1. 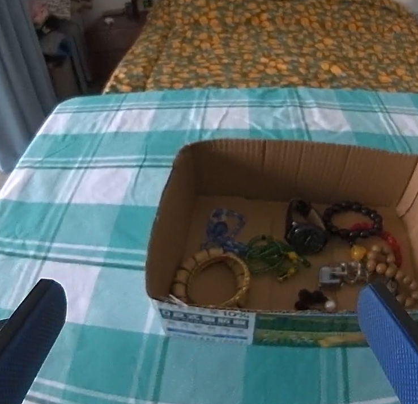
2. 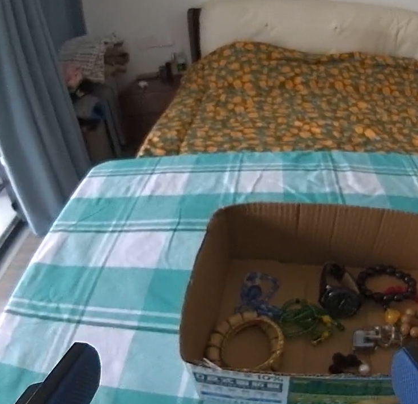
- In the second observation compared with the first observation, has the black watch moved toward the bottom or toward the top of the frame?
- toward the bottom
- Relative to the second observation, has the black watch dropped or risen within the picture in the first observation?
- risen
